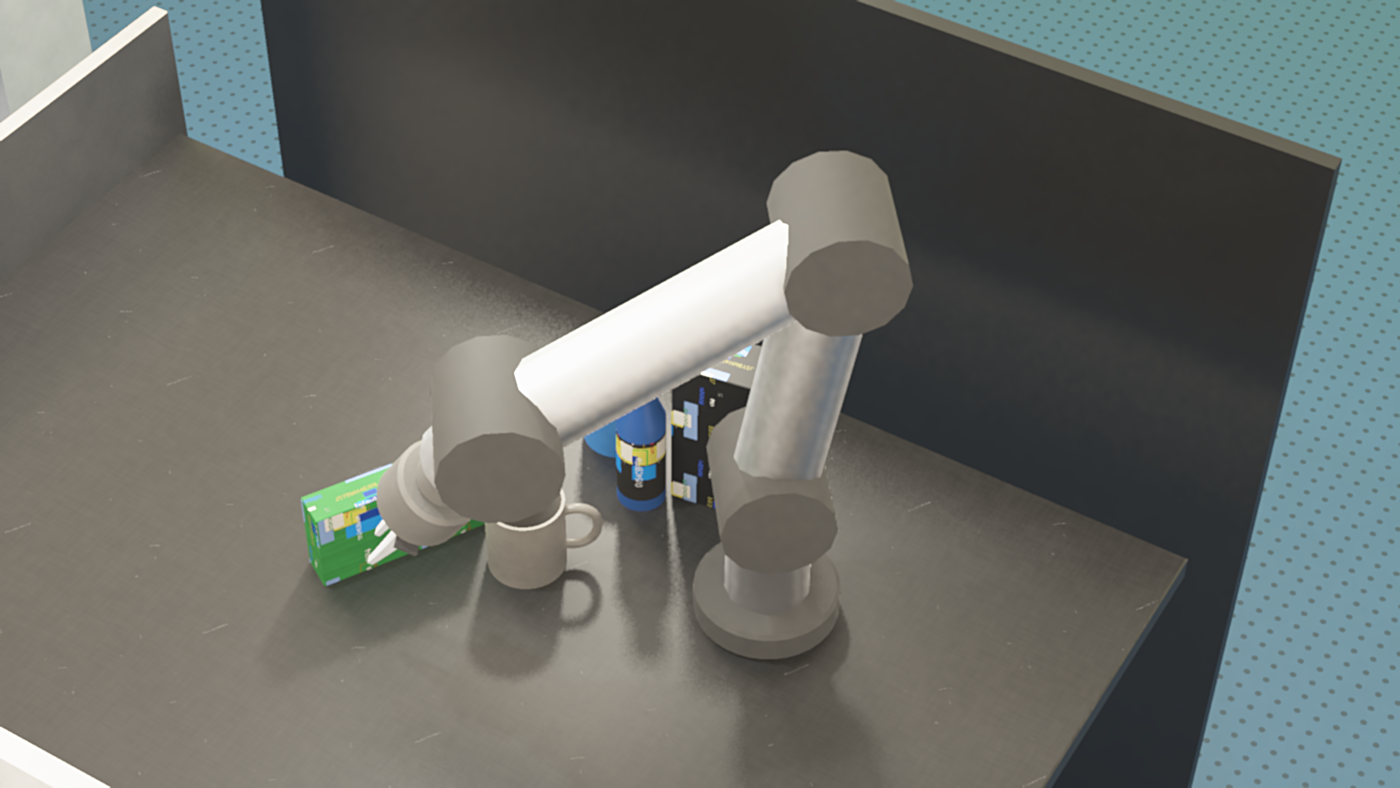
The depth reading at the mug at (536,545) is 2.48 m.
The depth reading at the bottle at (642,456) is 2.54 m.
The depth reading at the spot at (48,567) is 2.53 m.
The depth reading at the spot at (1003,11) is 4.51 m.
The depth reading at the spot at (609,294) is 3.10 m.
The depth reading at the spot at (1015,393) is 2.82 m.
